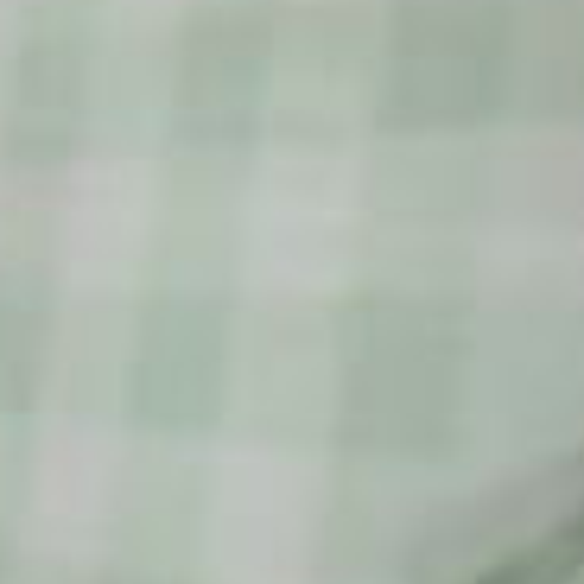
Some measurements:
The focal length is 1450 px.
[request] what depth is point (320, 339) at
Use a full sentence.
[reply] Point (320, 339) lies at roughly 14.6 inches from the camera.
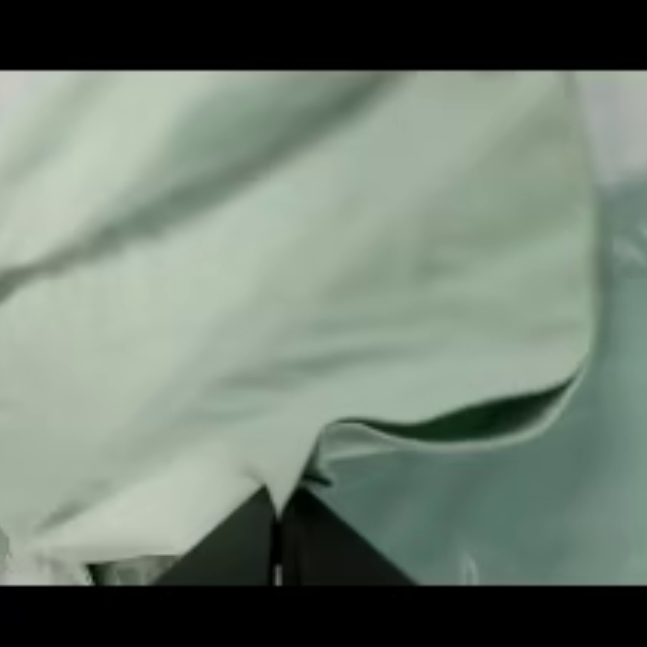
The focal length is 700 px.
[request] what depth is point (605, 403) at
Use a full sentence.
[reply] Point (605, 403) lies at roughly 9.6 inches from the camera.
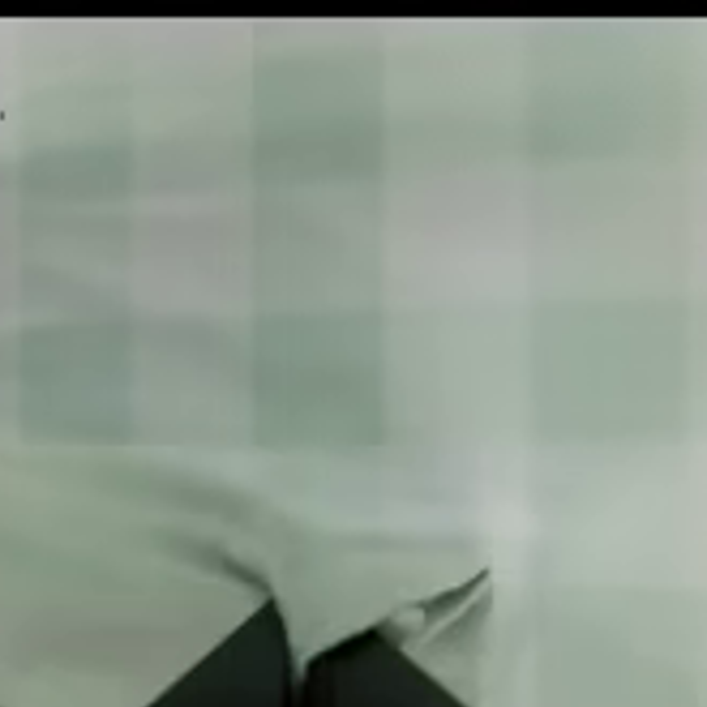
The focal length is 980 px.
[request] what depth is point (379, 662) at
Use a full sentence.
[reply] Point (379, 662) lies at roughly 6.1 inches from the camera.
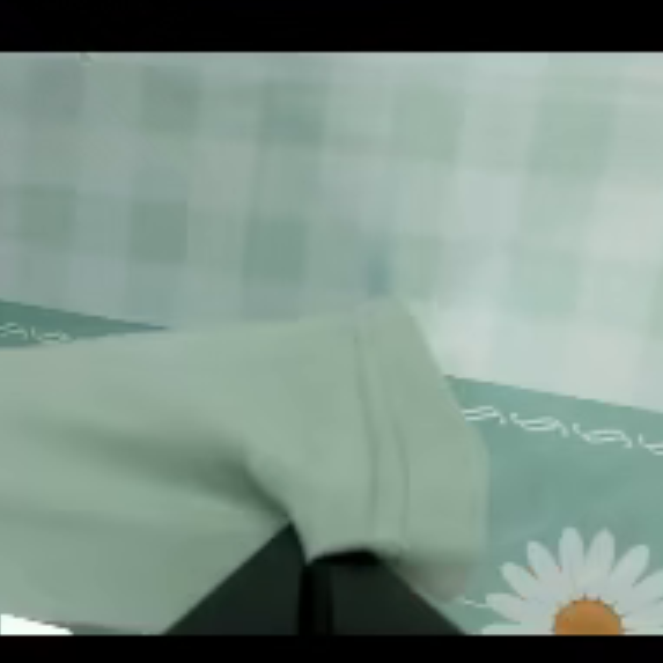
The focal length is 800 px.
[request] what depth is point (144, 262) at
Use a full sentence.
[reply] Point (144, 262) lies at roughly 20.2 inches from the camera.
